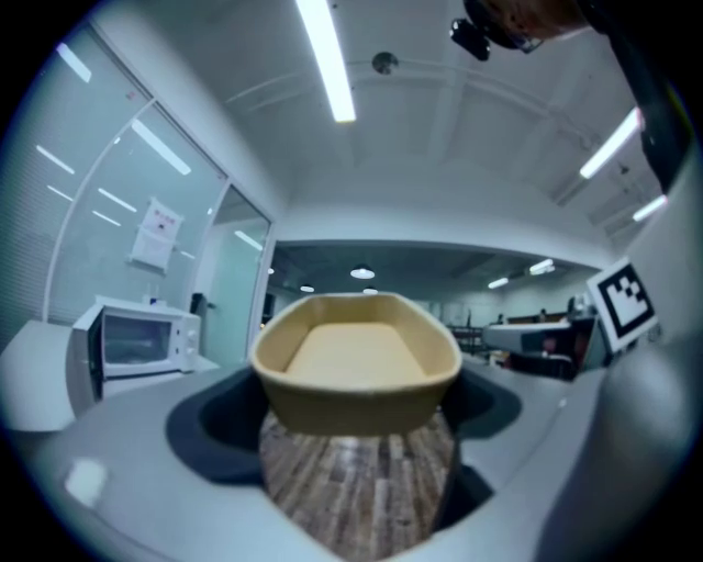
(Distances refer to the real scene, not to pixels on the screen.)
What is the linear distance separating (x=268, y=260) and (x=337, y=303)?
7.813 ft

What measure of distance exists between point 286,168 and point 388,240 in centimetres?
202.9

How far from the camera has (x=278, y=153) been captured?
2002 millimetres

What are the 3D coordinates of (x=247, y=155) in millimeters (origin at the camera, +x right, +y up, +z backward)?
(-1268, 1522, -1502)

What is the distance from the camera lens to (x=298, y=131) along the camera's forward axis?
6.121ft

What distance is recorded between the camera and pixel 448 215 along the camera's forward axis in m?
2.048

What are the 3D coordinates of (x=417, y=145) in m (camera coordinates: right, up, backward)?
(1.060, 2.240, -2.163)

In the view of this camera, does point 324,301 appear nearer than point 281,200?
Yes

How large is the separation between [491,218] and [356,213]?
2025 millimetres

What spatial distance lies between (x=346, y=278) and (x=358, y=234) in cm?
359.0

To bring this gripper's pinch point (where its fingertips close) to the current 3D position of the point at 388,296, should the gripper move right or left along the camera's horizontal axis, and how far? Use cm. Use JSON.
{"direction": "right", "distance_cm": 2.5}

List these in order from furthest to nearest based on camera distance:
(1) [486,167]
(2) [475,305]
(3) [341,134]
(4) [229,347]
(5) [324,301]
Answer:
(2) [475,305], (1) [486,167], (3) [341,134], (4) [229,347], (5) [324,301]

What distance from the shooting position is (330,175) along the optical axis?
2.525 meters

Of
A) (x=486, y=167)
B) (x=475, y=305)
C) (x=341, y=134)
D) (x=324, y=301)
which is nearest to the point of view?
(x=324, y=301)

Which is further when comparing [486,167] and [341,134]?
[486,167]

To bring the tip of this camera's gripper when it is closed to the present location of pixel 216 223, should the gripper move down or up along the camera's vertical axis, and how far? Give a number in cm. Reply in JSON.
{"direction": "up", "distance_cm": 65.9}

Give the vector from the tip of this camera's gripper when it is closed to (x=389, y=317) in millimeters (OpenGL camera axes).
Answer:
(26, 19, -42)

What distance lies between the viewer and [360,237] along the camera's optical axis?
2.144 metres

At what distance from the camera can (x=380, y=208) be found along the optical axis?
7.273 feet

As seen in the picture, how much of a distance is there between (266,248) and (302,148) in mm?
1727

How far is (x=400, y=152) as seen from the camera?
2.344 meters

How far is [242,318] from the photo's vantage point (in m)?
1.844

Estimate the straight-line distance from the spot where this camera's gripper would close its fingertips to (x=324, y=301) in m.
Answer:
0.069

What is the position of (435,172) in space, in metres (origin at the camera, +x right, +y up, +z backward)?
(1.341, 1.779, -2.256)

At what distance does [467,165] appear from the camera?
2222mm

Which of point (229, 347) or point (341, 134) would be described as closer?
point (229, 347)

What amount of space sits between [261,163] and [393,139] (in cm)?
201.7
